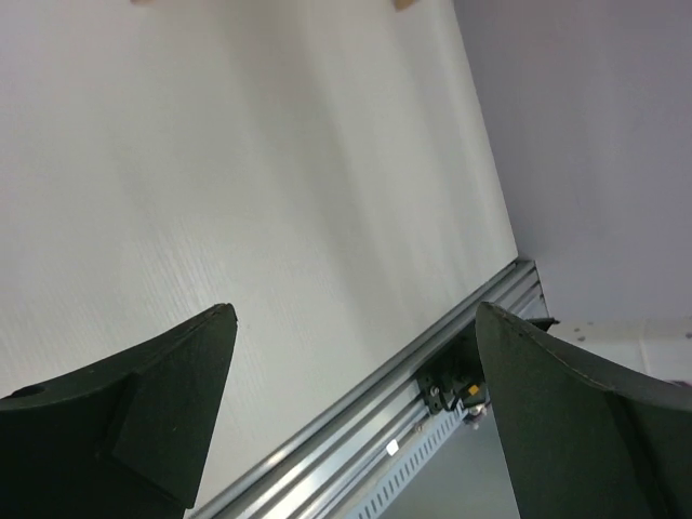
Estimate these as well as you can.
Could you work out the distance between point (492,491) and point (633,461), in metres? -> My estimate is 0.722 m.
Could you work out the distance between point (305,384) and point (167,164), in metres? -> My estimate is 0.258 m.
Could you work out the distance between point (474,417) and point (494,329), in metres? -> My estimate is 0.592 m.
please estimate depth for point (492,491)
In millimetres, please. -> It's about 674 mm away.
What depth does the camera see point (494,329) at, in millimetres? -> Somewhere near 128 mm.
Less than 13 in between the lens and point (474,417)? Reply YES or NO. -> NO.
